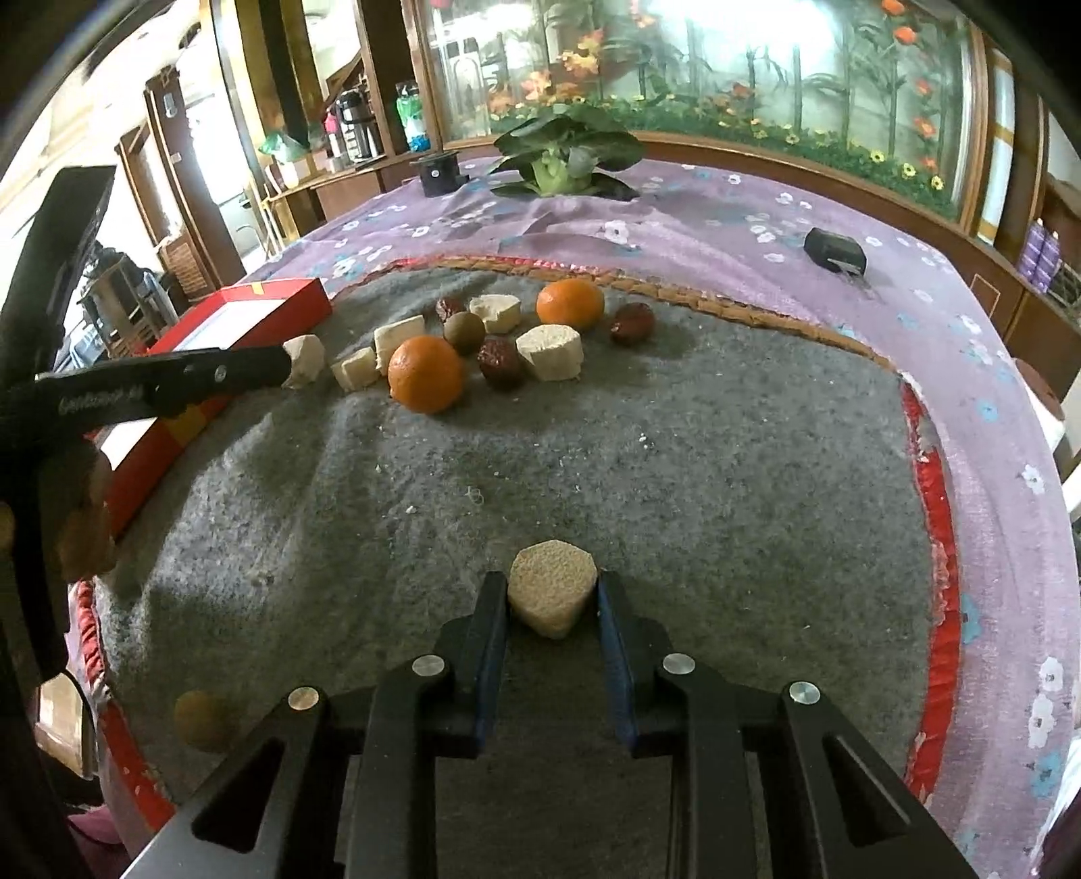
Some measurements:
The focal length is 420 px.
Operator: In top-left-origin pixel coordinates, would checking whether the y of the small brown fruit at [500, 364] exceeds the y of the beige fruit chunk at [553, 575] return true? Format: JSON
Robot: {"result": "no"}
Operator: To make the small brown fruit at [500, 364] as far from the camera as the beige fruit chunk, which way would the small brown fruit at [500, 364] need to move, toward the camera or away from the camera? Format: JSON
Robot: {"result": "toward the camera"}
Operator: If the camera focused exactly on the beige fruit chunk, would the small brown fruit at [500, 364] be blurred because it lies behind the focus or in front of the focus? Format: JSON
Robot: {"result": "behind the focus"}
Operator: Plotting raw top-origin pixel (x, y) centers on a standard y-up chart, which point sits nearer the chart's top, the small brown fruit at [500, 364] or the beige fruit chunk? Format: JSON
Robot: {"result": "the beige fruit chunk"}
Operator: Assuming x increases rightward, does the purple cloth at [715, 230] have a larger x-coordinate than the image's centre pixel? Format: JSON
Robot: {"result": "yes"}
